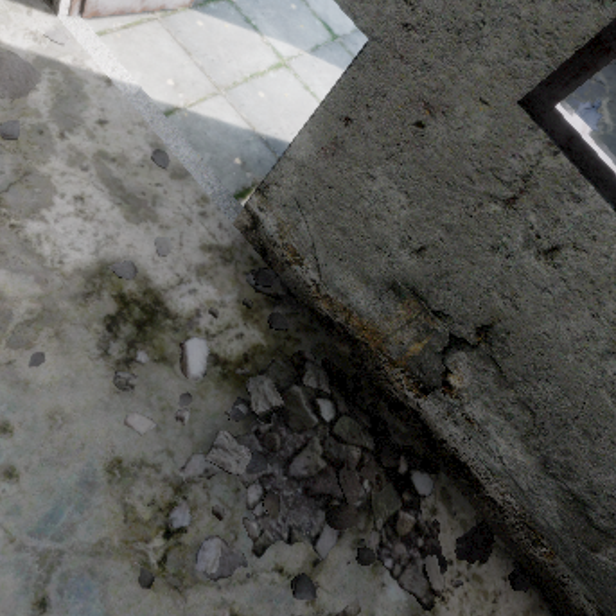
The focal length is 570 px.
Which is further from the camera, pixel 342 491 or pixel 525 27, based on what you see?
pixel 342 491

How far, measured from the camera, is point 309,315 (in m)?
4.92

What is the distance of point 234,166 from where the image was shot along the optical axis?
523 cm

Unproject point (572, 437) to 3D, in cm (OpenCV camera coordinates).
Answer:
(171, 80, 387)

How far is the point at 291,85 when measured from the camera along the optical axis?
597 cm

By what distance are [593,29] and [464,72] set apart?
2.11 feet

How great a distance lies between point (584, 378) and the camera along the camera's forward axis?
11.6 feet

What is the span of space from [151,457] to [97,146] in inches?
96.8

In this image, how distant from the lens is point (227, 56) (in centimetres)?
568

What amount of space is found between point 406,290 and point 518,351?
82cm

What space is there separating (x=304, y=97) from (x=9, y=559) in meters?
4.77

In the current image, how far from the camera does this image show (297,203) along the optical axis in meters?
4.23

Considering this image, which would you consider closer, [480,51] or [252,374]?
[480,51]

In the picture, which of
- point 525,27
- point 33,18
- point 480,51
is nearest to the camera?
point 525,27

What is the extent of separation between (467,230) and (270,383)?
1882 mm

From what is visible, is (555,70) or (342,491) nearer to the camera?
(555,70)

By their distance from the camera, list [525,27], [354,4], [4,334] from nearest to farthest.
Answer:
[525,27]
[354,4]
[4,334]

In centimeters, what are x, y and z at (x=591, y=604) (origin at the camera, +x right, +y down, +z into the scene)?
(218, 222, 474)

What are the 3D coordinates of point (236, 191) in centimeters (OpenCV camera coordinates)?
(-65, -110, 514)

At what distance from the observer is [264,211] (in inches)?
178

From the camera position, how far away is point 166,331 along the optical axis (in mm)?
4292

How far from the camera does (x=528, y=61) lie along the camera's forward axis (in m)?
2.63

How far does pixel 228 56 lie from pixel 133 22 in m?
0.98
